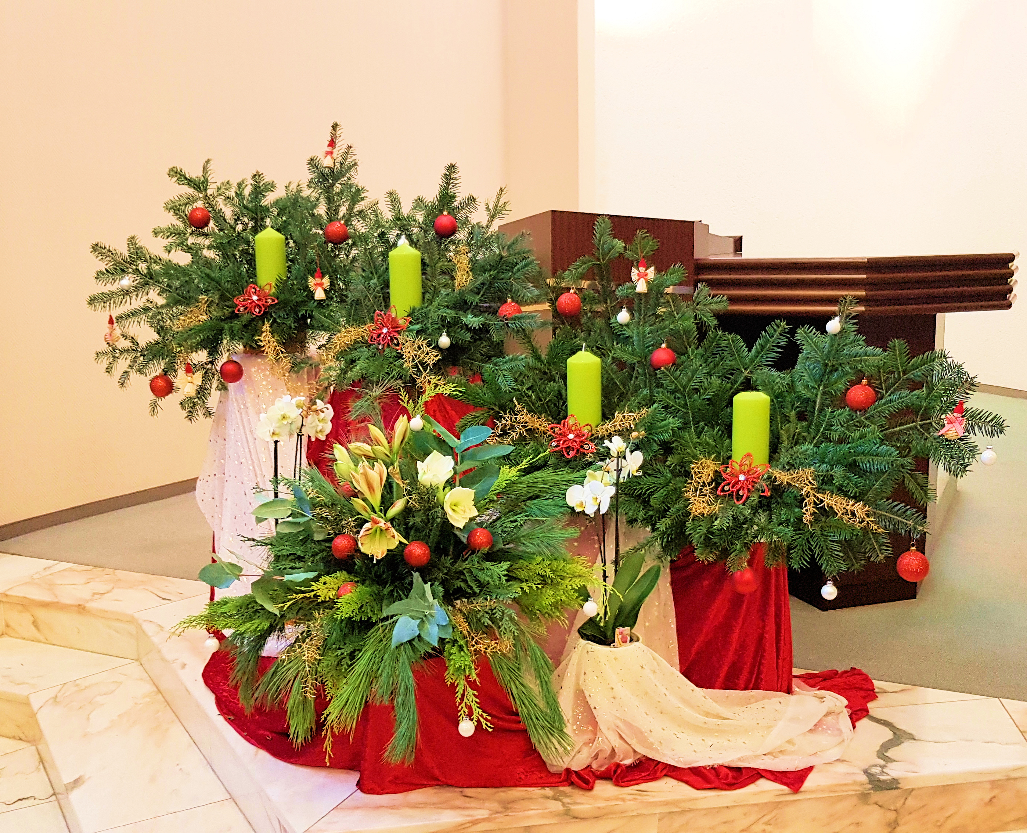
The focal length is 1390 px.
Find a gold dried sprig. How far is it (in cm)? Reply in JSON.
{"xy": [519, 424], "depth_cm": 293.4}
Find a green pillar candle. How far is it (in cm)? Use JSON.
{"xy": [404, 277], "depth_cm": 313.1}
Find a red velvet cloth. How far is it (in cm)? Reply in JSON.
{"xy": [480, 748], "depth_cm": 275.8}
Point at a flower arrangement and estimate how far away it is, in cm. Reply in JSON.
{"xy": [408, 581], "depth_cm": 263.4}
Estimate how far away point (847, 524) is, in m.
2.688
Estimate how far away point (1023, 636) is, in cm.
349.7
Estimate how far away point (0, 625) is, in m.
4.014
